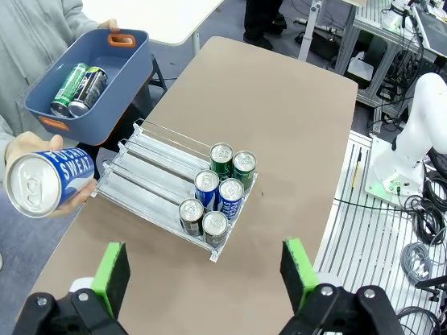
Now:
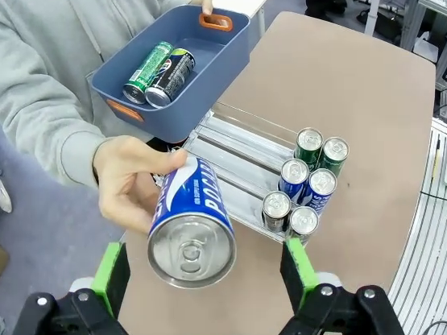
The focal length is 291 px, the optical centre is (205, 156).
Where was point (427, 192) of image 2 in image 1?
[347, 200]
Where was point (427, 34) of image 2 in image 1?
[362, 54]
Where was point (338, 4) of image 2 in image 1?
[278, 26]
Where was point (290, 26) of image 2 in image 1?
[218, 50]
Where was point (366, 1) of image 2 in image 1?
[306, 22]
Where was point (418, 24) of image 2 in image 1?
[352, 45]
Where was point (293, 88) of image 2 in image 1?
[215, 107]
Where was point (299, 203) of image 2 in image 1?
[214, 209]
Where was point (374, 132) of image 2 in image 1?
[290, 146]
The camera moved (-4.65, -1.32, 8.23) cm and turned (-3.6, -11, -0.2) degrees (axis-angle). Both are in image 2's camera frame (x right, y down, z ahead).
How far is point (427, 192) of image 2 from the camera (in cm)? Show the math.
Match in image 1: (347, 200)
Lens distortion: too large to triangulate
Depth by eye ≈ 69.1 cm
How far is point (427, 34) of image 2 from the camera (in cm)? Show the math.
Match in image 1: (362, 54)
Lens distortion: too large to triangulate
Depth by eye ≈ 153.8 cm
